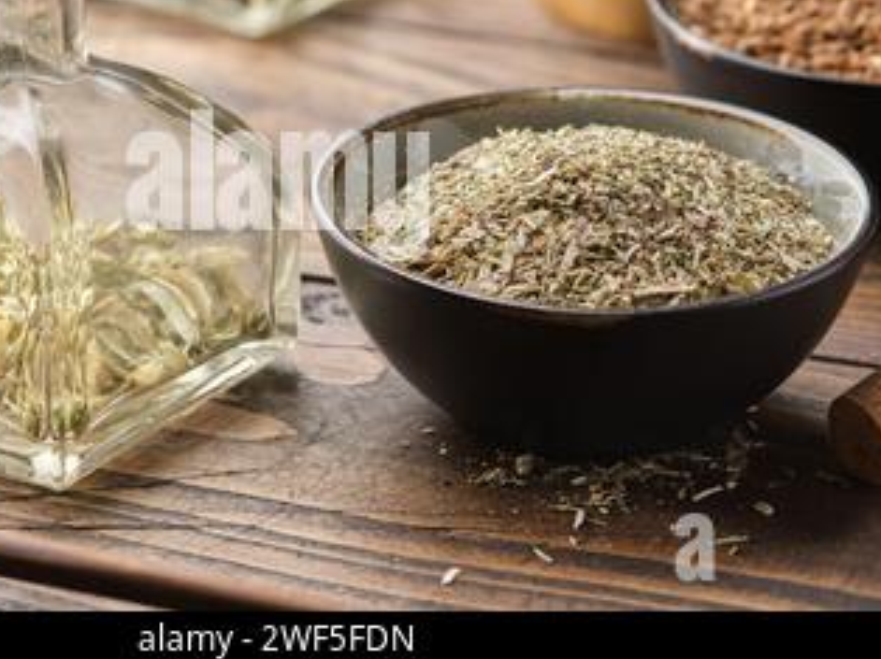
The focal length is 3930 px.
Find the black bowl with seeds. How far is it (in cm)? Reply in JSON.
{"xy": [593, 259], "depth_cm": 75.9}
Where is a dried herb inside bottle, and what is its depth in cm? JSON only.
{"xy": [18, 315], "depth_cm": 76.8}
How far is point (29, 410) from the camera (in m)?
0.77
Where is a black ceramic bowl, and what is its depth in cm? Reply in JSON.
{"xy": [593, 349], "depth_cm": 73.9}
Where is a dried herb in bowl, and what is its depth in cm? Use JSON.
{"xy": [599, 222], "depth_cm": 76.5}
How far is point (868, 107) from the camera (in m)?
0.86
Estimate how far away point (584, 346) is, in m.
0.74
